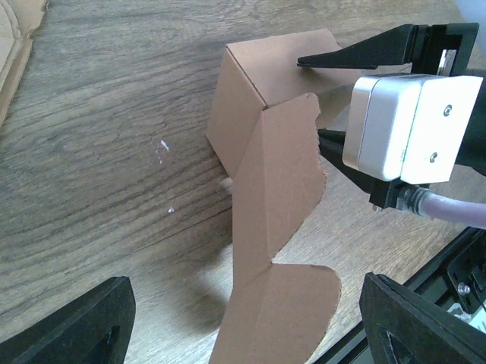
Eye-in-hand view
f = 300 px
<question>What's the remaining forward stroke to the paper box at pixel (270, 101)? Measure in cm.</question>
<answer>About 13.3 cm along the axis.</answer>
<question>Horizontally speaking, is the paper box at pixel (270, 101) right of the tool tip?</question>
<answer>Yes.</answer>
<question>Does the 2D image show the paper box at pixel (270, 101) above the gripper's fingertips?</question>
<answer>Yes.</answer>
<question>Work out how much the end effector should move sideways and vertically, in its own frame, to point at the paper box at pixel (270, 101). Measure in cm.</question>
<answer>The gripper should go 1.6 cm to the right and 3.8 cm up.</answer>
